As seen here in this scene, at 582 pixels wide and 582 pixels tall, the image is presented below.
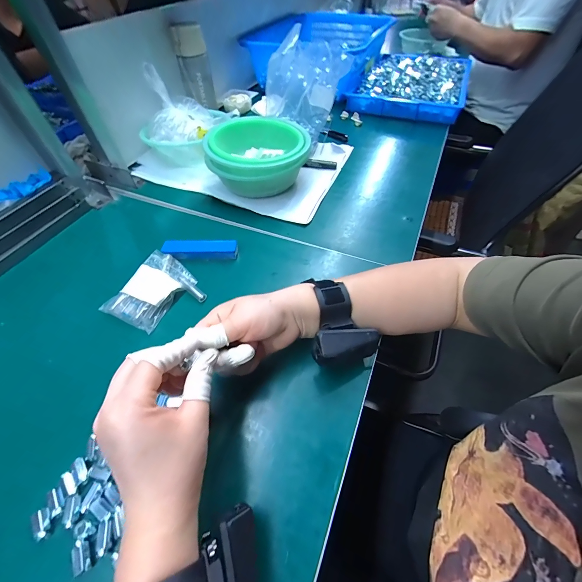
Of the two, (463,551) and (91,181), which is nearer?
(463,551)

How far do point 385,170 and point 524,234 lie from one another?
754mm

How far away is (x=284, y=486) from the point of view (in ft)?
0.818

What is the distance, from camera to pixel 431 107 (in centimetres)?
68.9

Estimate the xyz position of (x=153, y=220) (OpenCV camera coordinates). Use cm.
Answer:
(-24.5, -12.5, 49.7)

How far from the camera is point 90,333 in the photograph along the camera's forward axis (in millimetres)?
358

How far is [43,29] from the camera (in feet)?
1.312

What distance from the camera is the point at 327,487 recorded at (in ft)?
0.822

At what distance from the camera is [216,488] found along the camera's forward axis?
0.856ft

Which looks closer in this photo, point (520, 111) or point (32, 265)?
point (32, 265)

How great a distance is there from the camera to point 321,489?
24.9 cm

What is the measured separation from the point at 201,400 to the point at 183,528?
7.3cm

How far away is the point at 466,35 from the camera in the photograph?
0.897 metres

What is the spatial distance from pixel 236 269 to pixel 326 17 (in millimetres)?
1089

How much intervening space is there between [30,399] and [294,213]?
1.438 ft

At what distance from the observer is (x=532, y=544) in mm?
209

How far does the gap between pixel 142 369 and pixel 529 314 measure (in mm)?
312

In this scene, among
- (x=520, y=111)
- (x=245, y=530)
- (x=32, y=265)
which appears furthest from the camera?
(x=520, y=111)

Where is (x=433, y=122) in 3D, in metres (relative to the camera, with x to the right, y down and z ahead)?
(0.361, -0.426, 0.705)

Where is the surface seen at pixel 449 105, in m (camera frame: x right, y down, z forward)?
(0.390, -0.457, 0.689)

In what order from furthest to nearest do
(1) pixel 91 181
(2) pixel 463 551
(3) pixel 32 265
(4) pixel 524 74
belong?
(4) pixel 524 74 > (1) pixel 91 181 > (3) pixel 32 265 > (2) pixel 463 551

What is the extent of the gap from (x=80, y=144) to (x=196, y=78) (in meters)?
0.291

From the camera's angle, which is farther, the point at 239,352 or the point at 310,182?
the point at 310,182
